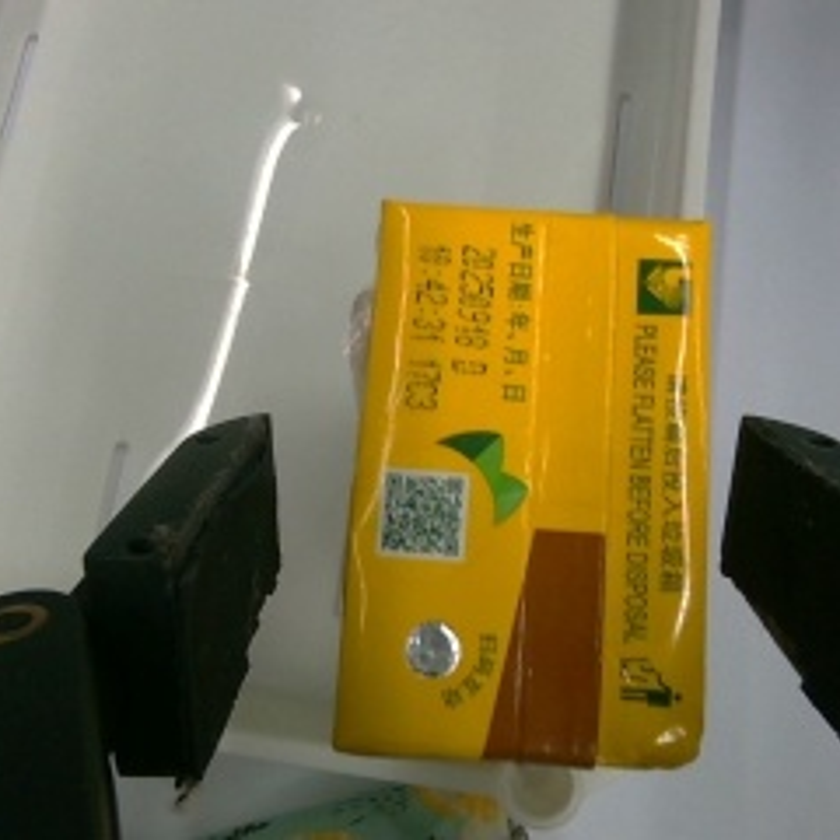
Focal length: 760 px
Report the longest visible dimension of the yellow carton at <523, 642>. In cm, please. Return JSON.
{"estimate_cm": 6.4}
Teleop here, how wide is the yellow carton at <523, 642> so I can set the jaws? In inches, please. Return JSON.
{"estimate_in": 1.6}
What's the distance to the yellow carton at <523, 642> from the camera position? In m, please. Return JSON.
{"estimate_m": 0.086}
